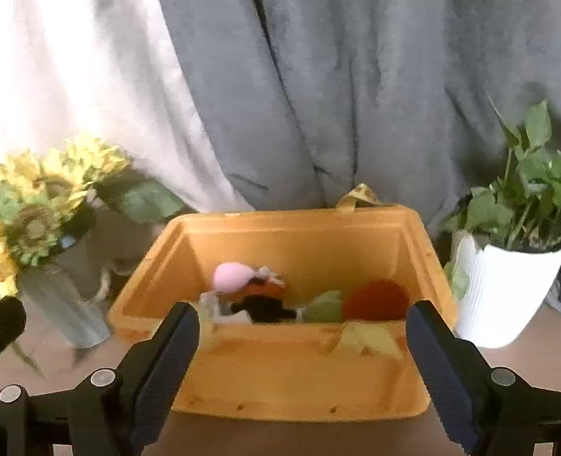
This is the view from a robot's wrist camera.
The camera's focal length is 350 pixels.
* **the spot at pixel x=14, y=158 range from camera:** 34.7 cm.
* **lens-to-spot at pixel x=548, y=296 distance:** 38.9 cm.
* **farther object (the spot at pixel x=151, y=100 | the spot at pixel x=439, y=68):** The spot at pixel x=151, y=100.
* **lens-to-spot at pixel x=139, y=59 distance:** 39.2 cm.
* **distance from the spot at pixel x=151, y=100 to the spot at pixel x=139, y=59:** 5.9 cm.
* **the spot at pixel x=160, y=137 camera distance:** 42.9 cm.
